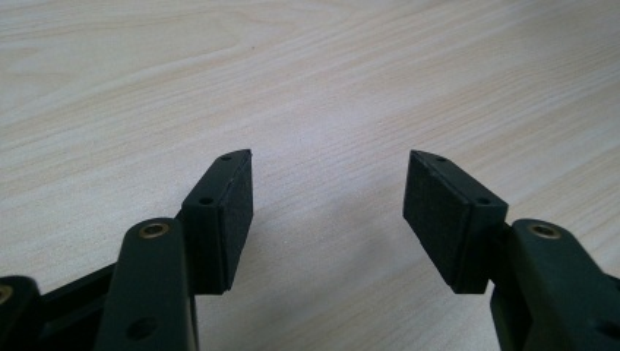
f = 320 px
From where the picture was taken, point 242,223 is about 8.9 centimetres away.
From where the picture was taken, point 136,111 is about 13.3 centimetres away.
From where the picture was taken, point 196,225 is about 7.2 centimetres away.
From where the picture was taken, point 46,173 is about 11.7 centimetres away.
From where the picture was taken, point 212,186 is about 7.9 centimetres away.
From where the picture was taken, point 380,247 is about 11.8 centimetres away.
